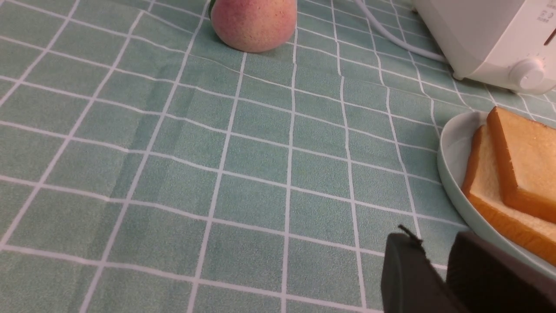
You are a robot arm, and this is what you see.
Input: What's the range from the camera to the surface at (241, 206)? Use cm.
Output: I'd estimate 23.4 cm.
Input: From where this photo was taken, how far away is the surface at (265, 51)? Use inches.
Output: Estimated at 14.3 in.
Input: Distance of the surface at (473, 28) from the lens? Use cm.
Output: That's 41.6 cm.
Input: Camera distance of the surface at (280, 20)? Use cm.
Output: I'd estimate 32.4 cm.
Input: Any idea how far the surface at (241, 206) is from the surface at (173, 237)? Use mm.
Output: 46 mm or so.
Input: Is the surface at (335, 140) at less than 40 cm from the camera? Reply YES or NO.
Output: YES
